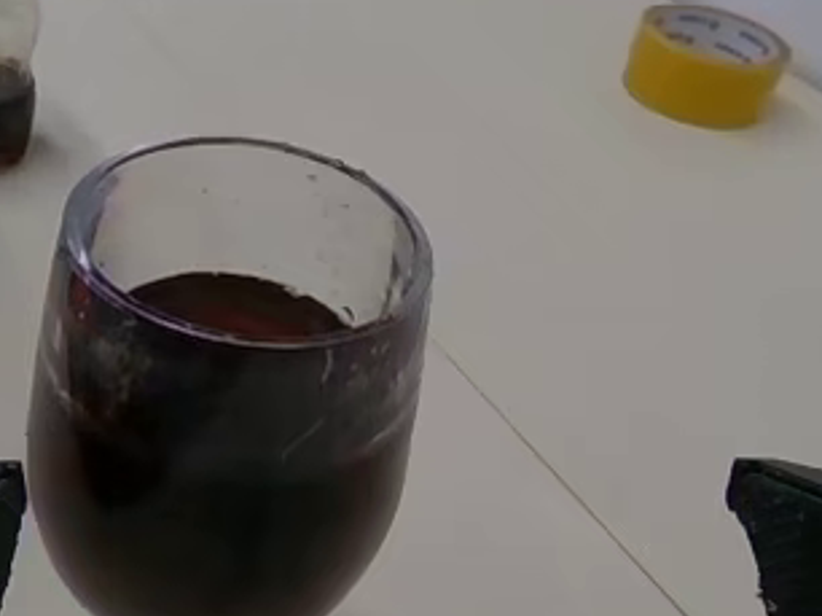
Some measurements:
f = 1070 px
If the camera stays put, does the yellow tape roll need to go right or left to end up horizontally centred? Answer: left
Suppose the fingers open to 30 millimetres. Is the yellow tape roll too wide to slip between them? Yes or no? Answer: Yes
